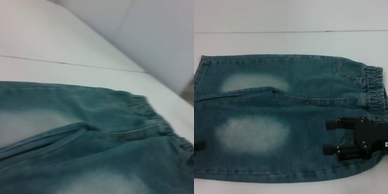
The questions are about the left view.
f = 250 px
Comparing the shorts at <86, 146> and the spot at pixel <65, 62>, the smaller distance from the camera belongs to the shorts at <86, 146>.
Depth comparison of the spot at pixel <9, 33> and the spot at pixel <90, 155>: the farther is the spot at pixel <9, 33>.
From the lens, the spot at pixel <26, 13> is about 85.5 centimetres away.
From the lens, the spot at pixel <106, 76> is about 71.2 centimetres away.
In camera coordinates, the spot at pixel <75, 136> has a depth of 35.5 centimetres.
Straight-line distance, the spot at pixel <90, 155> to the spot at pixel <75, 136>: 3.4 centimetres.
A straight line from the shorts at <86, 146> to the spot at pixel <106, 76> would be 37.8 centimetres long.
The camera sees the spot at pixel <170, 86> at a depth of 99.7 centimetres.
